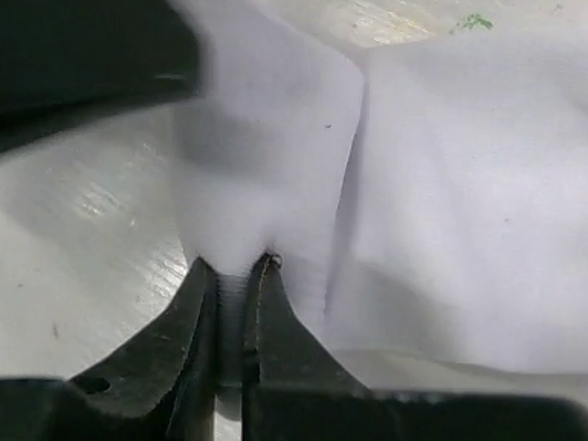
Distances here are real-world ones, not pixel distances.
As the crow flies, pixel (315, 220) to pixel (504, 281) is 4.9cm.
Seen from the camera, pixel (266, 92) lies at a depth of 14.8cm.
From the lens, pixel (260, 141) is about 14.8cm away.
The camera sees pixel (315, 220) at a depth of 15.4cm.
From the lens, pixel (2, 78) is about 8.6cm away.
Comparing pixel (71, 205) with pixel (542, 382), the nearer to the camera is pixel (542, 382).
